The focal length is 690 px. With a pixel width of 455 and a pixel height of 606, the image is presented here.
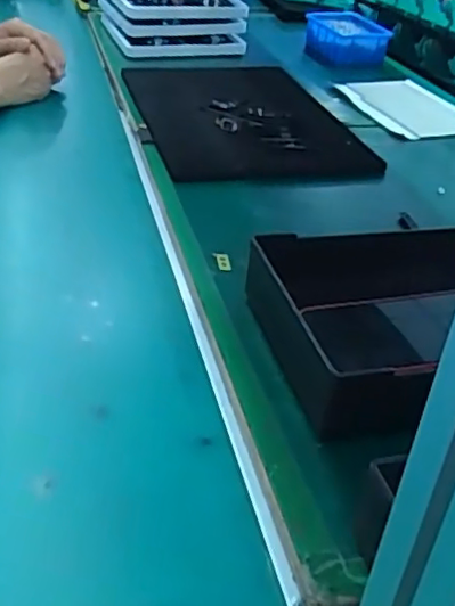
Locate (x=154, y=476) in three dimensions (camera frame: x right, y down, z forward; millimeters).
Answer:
(-46, 106, 444)

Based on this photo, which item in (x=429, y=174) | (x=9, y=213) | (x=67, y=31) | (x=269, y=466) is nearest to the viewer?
(x=269, y=466)

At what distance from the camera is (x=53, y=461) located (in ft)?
1.453

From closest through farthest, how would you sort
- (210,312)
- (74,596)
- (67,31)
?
(74,596)
(210,312)
(67,31)

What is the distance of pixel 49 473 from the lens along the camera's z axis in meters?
0.436

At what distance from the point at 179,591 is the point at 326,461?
0.389ft

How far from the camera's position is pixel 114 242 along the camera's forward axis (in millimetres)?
669

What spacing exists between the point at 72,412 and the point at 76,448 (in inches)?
1.25

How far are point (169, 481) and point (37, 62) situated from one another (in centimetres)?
65.3

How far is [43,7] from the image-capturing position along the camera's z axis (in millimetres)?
1348

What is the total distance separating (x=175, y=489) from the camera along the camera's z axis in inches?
17.24

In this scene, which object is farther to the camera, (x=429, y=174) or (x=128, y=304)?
(x=429, y=174)

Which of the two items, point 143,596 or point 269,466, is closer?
point 143,596

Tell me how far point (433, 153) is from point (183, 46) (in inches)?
17.41

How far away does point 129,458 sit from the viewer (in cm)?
45.2

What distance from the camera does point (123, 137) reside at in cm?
84.5

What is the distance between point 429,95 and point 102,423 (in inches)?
31.17

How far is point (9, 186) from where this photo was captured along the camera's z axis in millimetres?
735

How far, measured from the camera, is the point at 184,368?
0.522 m

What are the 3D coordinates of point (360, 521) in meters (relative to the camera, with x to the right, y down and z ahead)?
(0.072, 0.119, 0.414)

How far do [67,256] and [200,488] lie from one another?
29.2cm

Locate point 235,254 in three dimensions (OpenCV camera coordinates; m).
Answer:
(0.006, -0.044, 0.614)
